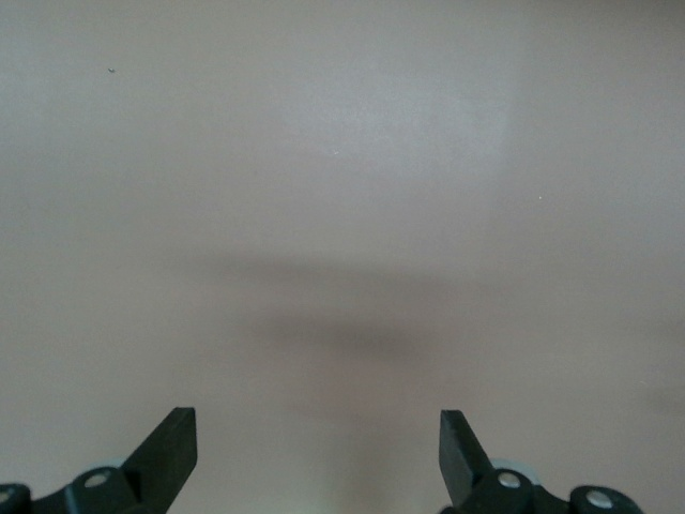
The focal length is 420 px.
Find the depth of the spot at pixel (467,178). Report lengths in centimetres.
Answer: 52.7
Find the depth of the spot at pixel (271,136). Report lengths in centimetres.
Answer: 52.8
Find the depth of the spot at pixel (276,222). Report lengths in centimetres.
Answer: 54.8
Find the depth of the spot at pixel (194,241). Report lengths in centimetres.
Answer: 55.7
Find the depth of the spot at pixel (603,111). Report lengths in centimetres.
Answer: 50.6
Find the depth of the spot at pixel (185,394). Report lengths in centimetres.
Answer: 59.9
